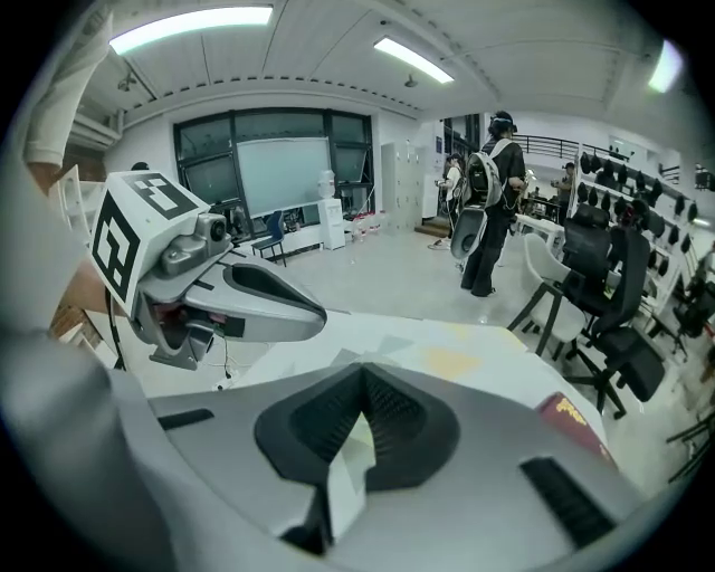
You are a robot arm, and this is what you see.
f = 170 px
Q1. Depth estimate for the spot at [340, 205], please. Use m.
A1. 2.62 meters

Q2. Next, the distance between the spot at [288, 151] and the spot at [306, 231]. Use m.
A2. 1.46 meters

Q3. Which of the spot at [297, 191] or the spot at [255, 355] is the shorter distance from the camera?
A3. the spot at [255, 355]

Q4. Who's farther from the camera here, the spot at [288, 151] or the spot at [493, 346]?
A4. the spot at [288, 151]

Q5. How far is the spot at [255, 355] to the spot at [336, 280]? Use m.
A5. 1.20 meters

